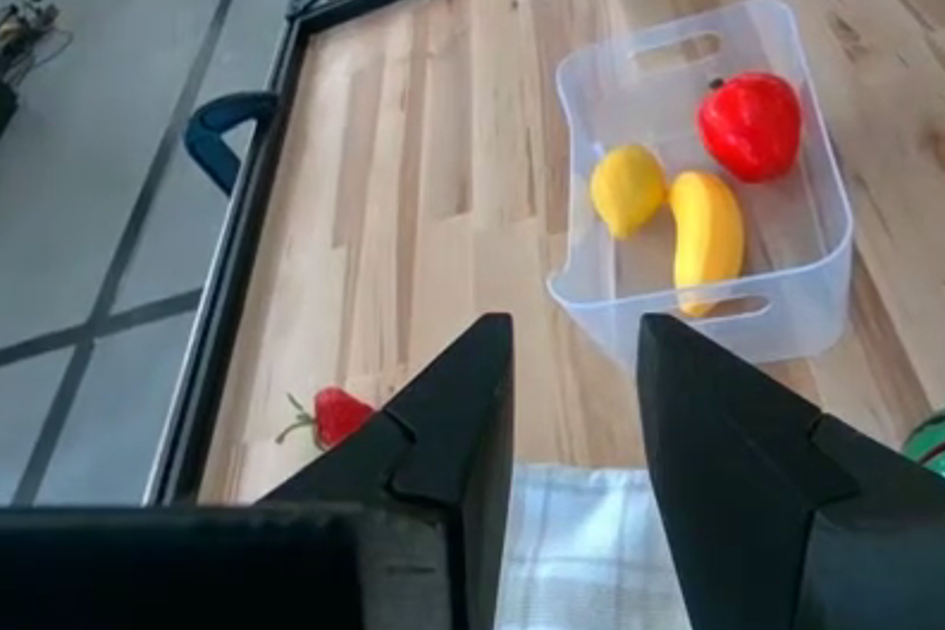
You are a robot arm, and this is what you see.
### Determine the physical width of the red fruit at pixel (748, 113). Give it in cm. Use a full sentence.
The span of the red fruit at pixel (748, 113) from edge to edge is 5.7 centimeters.

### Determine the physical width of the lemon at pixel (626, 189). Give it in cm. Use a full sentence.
The span of the lemon at pixel (626, 189) from edge to edge is 4.6 centimeters.

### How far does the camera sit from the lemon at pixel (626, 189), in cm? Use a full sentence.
The estimated depth of the lemon at pixel (626, 189) from the camera is 46.8 centimeters.

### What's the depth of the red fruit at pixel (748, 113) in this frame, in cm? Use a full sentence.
The z-distance from the camera to the red fruit at pixel (748, 113) is 43.6 centimeters.

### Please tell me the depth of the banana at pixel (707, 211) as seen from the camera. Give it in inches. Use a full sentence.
The banana at pixel (707, 211) appears at a camera distance of 17.0 inches.

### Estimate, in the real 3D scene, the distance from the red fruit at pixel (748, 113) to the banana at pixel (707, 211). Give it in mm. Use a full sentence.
The direct distance between the red fruit at pixel (748, 113) and the banana at pixel (707, 211) works out to 60 millimeters.

